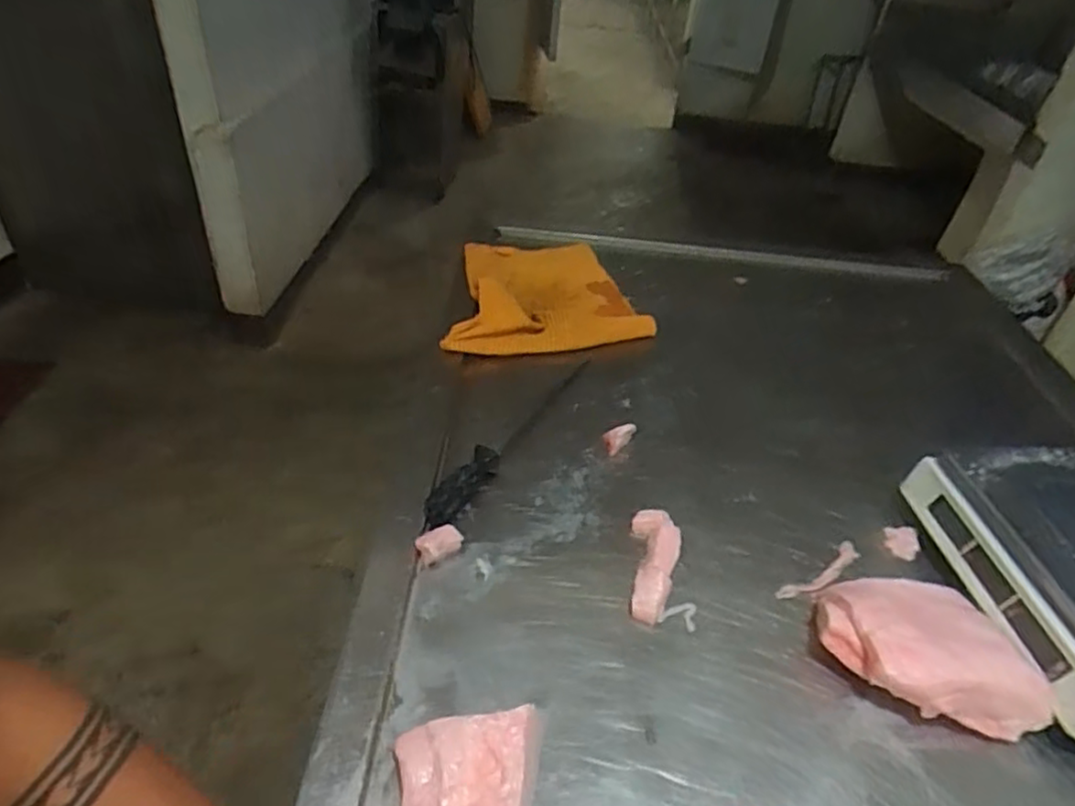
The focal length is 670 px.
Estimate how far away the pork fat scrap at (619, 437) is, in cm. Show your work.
Opposite edges: (635, 425), (607, 453)
Real size ≈ 5.5 cm
Size in pixels = √((635 - 607)² + (453 - 425)²) = 40 px
Depth = focal length × real size / size in pixels = 670 × 5.5 / 40 = 92.1 cm
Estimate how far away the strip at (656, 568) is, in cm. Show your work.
Opposite edges: (656, 509), (654, 624)
Real size ≈ 13.0 cm
Size in pixels = √((656 - 654)² + (624 - 509)²) = 115 px
Depth = focal length × real size / size in pixels = 670 × 13.0 / 115 = 75.7 cm
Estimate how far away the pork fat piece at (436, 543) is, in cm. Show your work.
Opposite edges: (417, 557), (463, 536)
Real size ≈ 5.6 cm
Size in pixels = √((463 - 417)² + (557 - 536)²) = 51 px
Depth = focal length × real size / size in pixels = 670 × 5.6 / 51 = 73.6 cm
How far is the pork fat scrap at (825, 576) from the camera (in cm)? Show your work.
Opposite edges: (778, 599), (853, 545)
Real size ≈ 10.7 cm
Size in pixels = √((853 - 778)² + (599 - 545)²) = 92 px
Depth = focal length × real size / size in pixels = 670 × 10.7 / 92 = 77.9 cm
